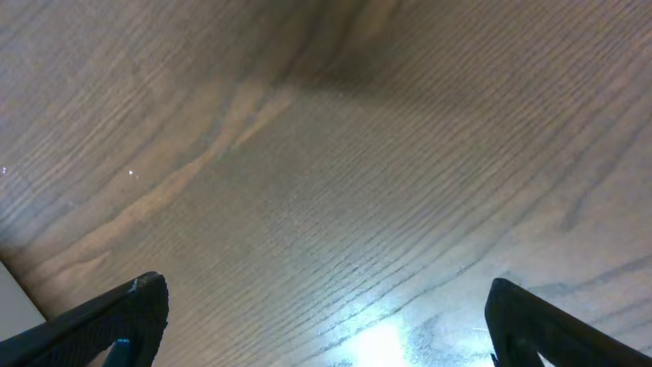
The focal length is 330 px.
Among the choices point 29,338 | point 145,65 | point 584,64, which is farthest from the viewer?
point 145,65

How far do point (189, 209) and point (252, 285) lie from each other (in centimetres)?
7.7

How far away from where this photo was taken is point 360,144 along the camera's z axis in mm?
231

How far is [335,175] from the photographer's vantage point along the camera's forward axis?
0.236 metres

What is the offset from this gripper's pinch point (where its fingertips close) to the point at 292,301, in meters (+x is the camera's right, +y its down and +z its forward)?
(-0.022, 0.055, 0.154)

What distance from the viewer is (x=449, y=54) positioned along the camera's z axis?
0.217 meters

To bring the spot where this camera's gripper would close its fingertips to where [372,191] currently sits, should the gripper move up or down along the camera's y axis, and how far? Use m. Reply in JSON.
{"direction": "up", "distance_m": 0.028}

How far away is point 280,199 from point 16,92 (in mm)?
248

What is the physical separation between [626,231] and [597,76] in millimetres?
98

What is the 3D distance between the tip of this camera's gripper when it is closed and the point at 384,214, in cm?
14.4

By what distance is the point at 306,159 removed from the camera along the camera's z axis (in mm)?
239

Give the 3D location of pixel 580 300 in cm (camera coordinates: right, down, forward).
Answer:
(16.8, 7.7, 21.3)

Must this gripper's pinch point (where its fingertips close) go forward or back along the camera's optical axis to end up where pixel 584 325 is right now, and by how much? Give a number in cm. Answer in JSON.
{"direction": "back", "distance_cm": 2.8}

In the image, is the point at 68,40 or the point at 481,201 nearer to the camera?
the point at 481,201

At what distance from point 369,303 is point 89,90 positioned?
277mm

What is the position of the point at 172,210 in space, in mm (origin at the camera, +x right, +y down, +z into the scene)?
(-119, 23, 261)

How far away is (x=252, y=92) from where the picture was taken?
242mm

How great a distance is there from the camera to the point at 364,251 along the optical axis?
0.775 feet

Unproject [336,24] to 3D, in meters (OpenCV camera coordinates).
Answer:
(0.010, -0.109, 0.228)

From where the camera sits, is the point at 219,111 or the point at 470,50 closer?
the point at 470,50

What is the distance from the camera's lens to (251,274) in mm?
253

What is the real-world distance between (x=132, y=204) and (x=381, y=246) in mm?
200

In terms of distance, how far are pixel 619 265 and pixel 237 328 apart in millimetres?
267

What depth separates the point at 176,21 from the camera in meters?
0.248

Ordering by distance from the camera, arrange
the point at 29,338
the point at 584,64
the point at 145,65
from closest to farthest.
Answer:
the point at 29,338 < the point at 584,64 < the point at 145,65

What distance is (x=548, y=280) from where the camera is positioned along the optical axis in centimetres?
21.6
